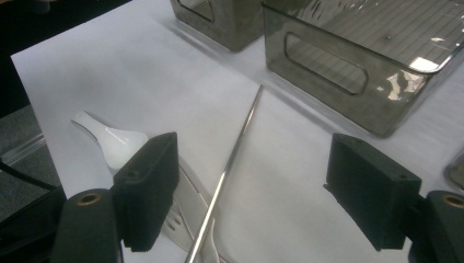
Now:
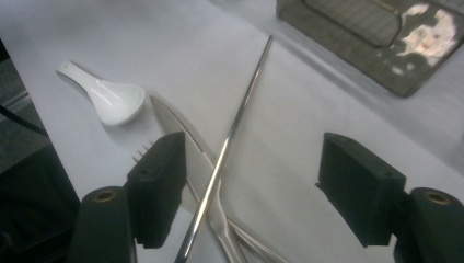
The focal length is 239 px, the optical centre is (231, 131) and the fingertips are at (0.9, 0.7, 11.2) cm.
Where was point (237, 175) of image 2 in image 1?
[230, 213]
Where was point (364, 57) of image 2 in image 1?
[344, 103]
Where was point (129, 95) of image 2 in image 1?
[134, 141]
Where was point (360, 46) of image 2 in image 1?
[339, 93]
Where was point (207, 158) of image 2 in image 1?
[202, 198]
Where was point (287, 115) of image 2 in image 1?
[276, 156]
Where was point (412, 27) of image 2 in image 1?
[378, 79]
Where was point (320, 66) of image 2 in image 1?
[306, 111]
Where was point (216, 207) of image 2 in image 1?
[209, 246]
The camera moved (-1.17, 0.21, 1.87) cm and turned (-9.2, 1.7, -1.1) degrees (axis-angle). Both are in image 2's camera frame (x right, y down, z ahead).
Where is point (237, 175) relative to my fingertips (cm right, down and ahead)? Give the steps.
In image 1: (230, 213)
Lens distortion: small
Corrected for the turn = (230, 213) rotated by (9.2, -1.7, 1.1) degrees = (222, 172)
Disparity in x = 222 - 237 = -15 px
Pixels from centre = 222 - 231 = -9 px
Depth = (focal length × move right - pixels from centre × move ahead) / disparity = (239 × (-1.17) - (-9) × 1.87) / (-15) = (-279.63 - (-16.83)) / (-15) = -262.8 / (-15) = 17.5 cm
Right of the camera = (x - centre x) × depth / focal length = (237 - 231) × 17.5 / 239 = 0.4 cm
Down from the camera = (y - centre y) × depth / focal length = (175 - 131) × 17.5 / 239 = 3.2 cm
Offset = (right, down, depth) - fingertips = (0.4, 3.2, 17.5) - (0.9, 0.7, 11.2) = (-0.5, 2.5, 6.3) cm
If I closed now, would that point be between the fingertips? no
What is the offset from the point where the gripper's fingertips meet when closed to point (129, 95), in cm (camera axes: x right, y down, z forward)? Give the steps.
In image 1: (134, 141)
Lens distortion: small
Corrected for the turn = (134, 141) rotated by (9.2, -1.7, 1.1) degrees = (125, 100)
Disparity in y = 100 - 95 = 5 px, too small to triangulate
Depth ≈ 21.0 cm
Right of the camera = (x - centre x) × depth / focal length = (129 - 231) × 21.0 / 239 = -9.0 cm
Down from the camera = (y - centre y) × depth / focal length = (95 - 131) × 21.0 / 239 = -3.2 cm
Offset = (right, down, depth) - fingertips = (-9.0, -3.2, 21.0) - (0.9, 0.7, 11.2) = (-9.9, -3.9, 9.8) cm
If I closed now, would that point be between the fingertips? no
